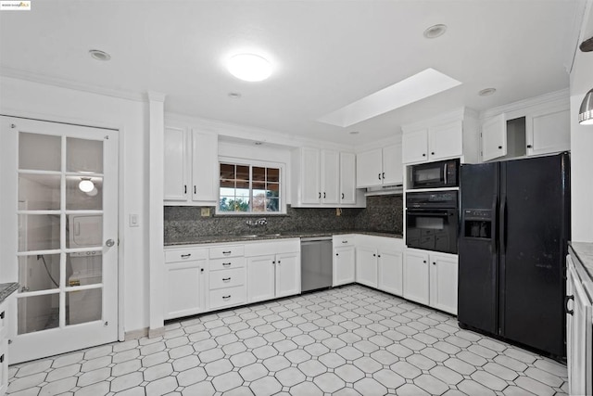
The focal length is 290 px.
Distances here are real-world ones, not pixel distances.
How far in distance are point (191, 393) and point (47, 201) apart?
2.03 m

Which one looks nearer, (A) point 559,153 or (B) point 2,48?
(B) point 2,48

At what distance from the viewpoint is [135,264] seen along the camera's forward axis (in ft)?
9.27

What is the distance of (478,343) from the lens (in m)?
2.66

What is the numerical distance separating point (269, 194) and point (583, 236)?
3.66 m

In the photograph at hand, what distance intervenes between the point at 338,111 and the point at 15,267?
3.64 metres

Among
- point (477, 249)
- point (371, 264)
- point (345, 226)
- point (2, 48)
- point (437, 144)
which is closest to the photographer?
point (2, 48)

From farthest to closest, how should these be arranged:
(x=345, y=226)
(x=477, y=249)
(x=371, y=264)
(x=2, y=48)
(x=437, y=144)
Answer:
(x=345, y=226) → (x=371, y=264) → (x=437, y=144) → (x=477, y=249) → (x=2, y=48)

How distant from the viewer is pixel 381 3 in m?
1.57

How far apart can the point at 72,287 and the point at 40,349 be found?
0.51 metres

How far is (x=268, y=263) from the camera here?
382cm

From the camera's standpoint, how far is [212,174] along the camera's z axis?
370 cm

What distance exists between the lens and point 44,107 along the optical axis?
2.47 meters

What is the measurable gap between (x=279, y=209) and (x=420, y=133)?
239cm

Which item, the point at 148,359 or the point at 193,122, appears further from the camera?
the point at 193,122

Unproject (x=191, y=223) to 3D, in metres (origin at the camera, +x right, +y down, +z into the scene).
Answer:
(-1.41, 0.34, 3.85)

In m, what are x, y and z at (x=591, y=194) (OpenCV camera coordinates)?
(2.22, -0.03, 2.16)

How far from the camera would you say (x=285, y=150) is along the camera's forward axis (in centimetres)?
475

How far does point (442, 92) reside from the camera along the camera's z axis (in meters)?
2.73

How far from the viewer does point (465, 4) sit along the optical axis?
158 centimetres

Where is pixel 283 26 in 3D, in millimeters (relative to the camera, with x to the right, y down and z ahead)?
(-83, -1062, 1777)

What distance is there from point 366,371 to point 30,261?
2.92 metres

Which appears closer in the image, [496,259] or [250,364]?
[250,364]
